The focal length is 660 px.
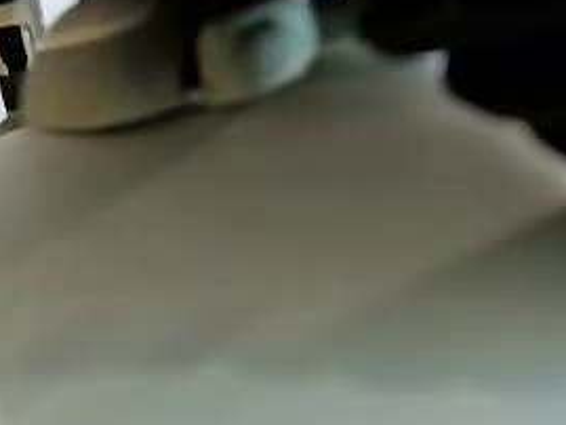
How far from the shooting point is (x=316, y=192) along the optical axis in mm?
73

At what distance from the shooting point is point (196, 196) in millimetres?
76

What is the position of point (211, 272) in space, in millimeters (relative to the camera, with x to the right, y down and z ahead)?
(-8, 7, 73)

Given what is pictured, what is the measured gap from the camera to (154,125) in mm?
78

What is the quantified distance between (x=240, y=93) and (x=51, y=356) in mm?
37

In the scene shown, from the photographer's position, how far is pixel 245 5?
0.234 ft

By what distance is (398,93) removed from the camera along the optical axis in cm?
7.7

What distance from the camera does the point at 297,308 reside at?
6.7cm

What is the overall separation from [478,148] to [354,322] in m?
0.025

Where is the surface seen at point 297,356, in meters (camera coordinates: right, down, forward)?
(0.001, 0.014, 0.062)

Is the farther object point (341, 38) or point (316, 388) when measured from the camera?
point (341, 38)

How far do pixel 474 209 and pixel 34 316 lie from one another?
5.0 centimetres

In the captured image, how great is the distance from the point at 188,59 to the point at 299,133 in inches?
0.60

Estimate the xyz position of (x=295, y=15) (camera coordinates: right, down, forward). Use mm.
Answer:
(1, -21, 71)

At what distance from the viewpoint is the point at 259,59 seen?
0.242 ft

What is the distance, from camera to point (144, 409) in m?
0.069

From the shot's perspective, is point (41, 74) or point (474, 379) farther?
point (41, 74)

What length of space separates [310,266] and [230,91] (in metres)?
0.022

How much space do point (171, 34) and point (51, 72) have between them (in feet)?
0.054

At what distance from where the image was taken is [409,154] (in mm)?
75
